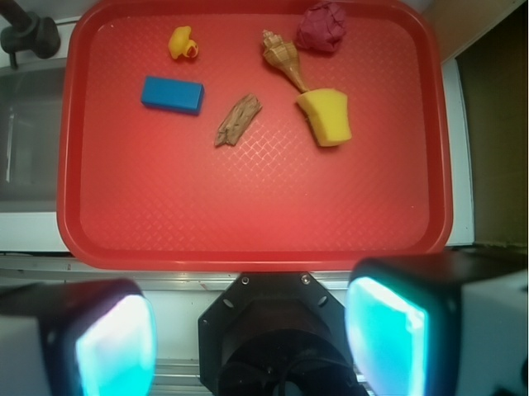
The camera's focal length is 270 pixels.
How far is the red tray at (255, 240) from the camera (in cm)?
28.6
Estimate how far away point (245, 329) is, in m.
0.215
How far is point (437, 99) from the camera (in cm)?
28.4
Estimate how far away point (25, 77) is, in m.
0.298
